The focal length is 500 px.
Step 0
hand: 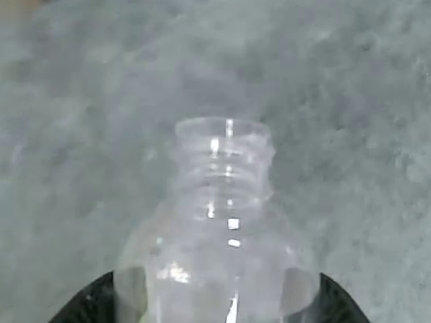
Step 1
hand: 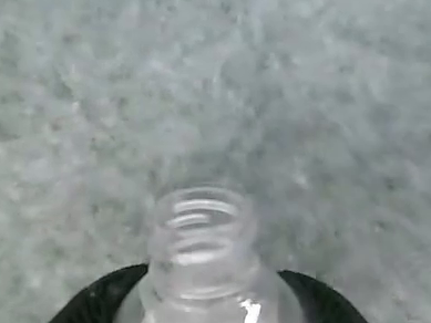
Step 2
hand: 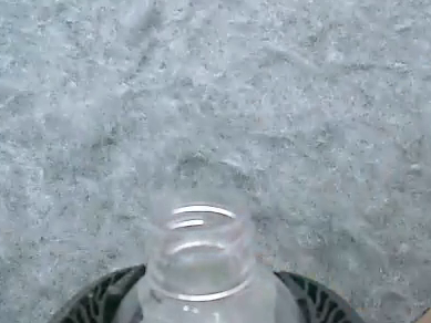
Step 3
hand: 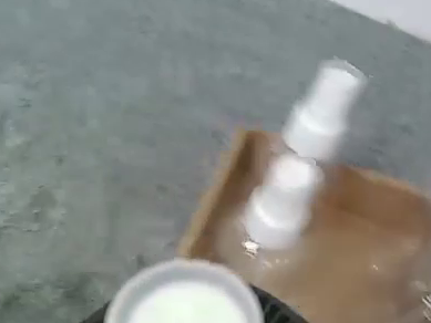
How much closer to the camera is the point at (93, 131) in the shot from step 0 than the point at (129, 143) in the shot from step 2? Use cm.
6.7
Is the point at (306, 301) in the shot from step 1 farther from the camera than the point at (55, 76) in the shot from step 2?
no
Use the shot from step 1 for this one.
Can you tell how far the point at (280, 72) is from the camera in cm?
10.7
